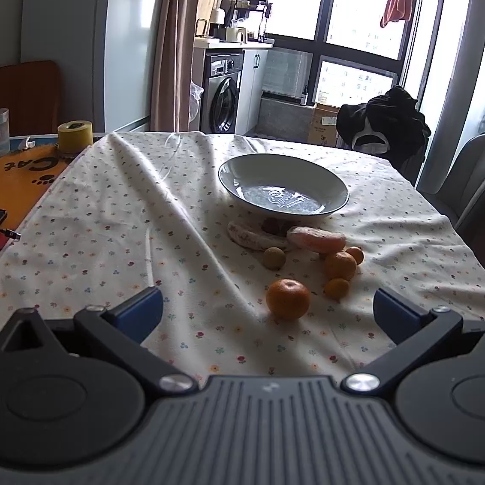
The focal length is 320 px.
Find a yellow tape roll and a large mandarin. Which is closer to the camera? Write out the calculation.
Yellow tape roll: at (75, 137), depth ≈ 55.8 cm
Large mandarin: at (287, 298), depth ≈ 29.8 cm
Comparison: 29.8 < 55.8
Closer: large mandarin
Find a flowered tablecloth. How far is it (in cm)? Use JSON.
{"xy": [101, 227], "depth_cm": 38.2}
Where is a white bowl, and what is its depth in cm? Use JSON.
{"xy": [282, 189], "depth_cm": 53.7}
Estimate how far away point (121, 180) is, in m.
0.50
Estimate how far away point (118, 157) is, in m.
0.56
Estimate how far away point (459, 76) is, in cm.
118.8
